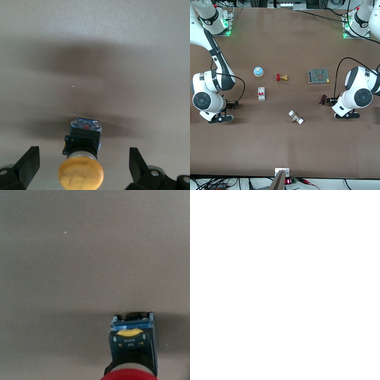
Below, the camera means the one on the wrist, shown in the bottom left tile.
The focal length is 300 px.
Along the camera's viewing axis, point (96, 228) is 0.204 m out.
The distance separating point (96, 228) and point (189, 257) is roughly 0.066 m.
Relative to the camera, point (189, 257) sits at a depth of 0.200 m.
